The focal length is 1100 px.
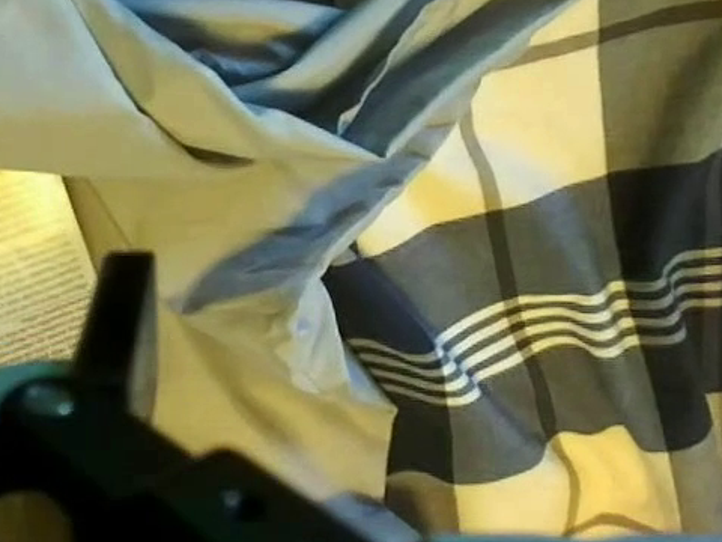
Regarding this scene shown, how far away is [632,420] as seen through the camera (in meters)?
0.649

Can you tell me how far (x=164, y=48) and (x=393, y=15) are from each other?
11.1cm

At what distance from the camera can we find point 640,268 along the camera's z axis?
2.025ft

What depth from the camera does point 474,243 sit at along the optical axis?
58.9 centimetres

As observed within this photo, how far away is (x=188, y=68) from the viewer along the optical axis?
41.8cm

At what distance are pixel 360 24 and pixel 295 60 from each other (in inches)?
1.25

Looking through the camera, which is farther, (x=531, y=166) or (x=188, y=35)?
(x=531, y=166)

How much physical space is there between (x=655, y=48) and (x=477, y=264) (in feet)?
0.470

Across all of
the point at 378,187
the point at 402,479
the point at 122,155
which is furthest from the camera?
the point at 402,479

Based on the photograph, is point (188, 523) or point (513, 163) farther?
point (513, 163)

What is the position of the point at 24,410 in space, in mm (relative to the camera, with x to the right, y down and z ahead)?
(-35, 14, 112)

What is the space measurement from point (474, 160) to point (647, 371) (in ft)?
0.545

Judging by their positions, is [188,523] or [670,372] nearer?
[188,523]

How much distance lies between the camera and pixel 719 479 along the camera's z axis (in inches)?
26.74

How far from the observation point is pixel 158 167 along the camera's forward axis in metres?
0.446

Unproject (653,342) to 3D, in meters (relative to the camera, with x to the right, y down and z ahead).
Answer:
(0.158, 0.038, 0.633)

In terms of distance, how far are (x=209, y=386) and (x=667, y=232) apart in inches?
10.15

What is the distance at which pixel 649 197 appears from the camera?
23.91 inches

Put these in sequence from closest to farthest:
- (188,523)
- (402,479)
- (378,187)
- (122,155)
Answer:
(188,523) → (122,155) → (378,187) → (402,479)

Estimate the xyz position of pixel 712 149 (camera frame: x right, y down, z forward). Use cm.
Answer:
(18.3, -6.5, 60.1)

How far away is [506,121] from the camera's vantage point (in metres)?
0.569

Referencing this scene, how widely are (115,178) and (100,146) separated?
50mm

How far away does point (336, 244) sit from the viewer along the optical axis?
19.68 inches
